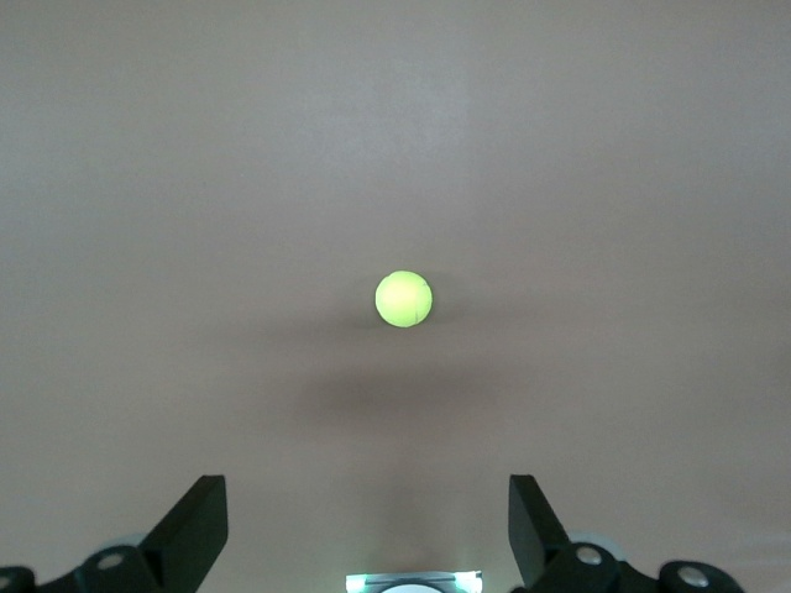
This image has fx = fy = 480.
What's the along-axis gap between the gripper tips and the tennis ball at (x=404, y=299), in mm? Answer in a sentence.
The forward offset of the tennis ball at (x=404, y=299) from the gripper's fingertips along the tool axis is 381 millimetres.
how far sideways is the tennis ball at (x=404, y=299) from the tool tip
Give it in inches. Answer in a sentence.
Measured left/right from the fingertips, the tennis ball at (x=404, y=299) sits 0.6 inches to the right.
